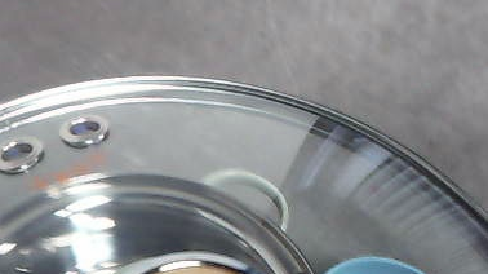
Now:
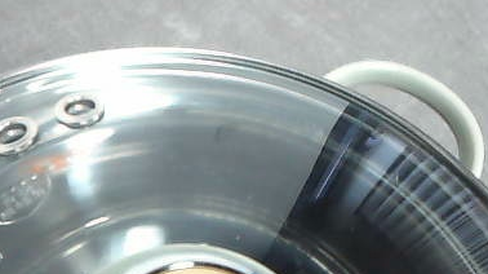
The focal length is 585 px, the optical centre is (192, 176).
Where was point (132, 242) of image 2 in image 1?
out of view
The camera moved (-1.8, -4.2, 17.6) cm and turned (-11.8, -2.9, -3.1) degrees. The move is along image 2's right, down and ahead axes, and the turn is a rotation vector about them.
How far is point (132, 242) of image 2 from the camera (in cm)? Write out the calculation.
In image 1: out of view, so can't triangulate
Depth: about 21.1 cm
